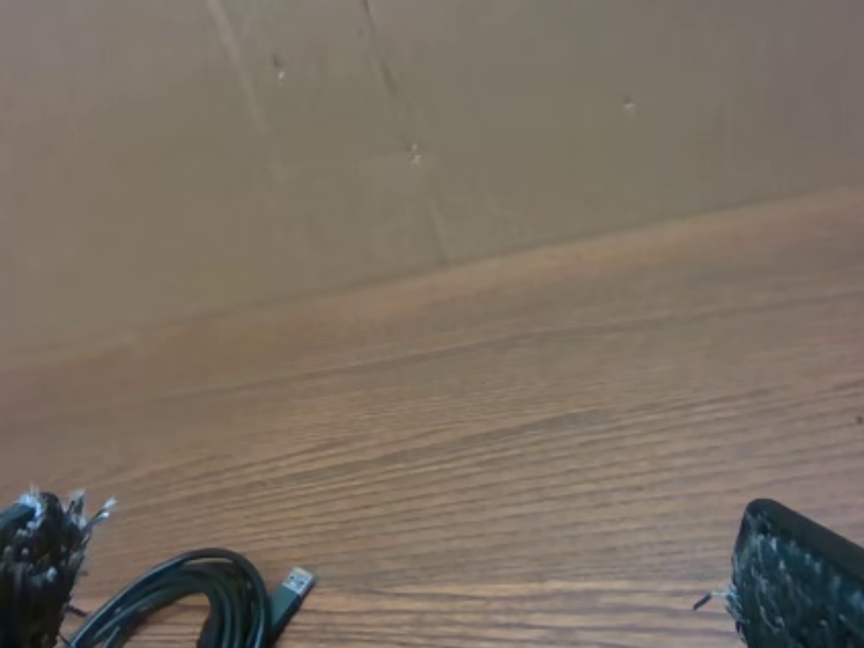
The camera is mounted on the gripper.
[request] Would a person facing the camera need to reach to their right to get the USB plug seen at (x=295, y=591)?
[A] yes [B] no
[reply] A
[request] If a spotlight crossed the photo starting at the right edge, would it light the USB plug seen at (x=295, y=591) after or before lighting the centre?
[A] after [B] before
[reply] A
